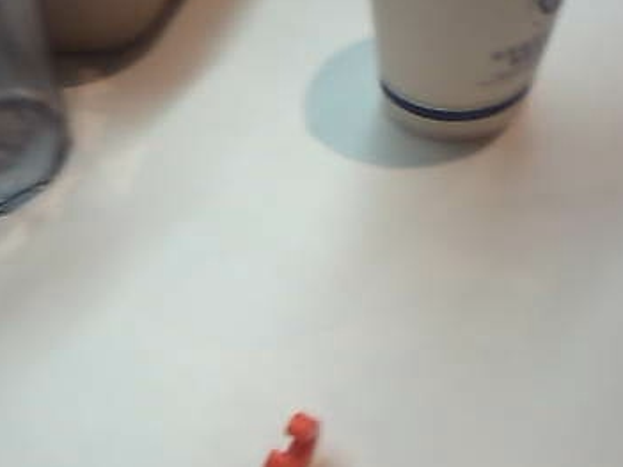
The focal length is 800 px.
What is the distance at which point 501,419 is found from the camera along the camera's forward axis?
22.3cm

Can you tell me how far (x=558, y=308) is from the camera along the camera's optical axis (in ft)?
0.807

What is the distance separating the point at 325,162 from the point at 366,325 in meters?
0.071

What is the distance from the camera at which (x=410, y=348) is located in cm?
23.9

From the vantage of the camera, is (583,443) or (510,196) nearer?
(583,443)

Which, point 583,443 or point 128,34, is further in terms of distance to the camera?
point 128,34

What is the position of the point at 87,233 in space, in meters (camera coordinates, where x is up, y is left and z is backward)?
(0.000, 0.078, -0.276)

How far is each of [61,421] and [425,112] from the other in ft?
0.516

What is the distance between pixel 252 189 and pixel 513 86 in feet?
0.301

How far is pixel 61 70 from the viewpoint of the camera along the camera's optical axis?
13.19 inches

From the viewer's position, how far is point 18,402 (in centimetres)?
23.4

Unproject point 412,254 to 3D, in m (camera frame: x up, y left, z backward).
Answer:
(-0.007, -0.032, -0.262)

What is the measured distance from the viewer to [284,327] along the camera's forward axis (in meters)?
0.247

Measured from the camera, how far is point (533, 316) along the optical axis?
0.245 metres

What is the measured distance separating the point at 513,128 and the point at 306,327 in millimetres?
108

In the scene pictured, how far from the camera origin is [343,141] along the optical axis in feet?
0.976

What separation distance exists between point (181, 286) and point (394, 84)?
100 millimetres

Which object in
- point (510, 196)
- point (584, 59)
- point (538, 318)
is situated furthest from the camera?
point (584, 59)

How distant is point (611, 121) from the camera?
29.5 cm

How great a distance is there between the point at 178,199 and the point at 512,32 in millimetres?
120

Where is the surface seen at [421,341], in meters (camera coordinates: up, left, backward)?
(-0.032, -0.033, -0.241)

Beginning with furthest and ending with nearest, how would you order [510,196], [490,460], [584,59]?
1. [584,59]
2. [510,196]
3. [490,460]
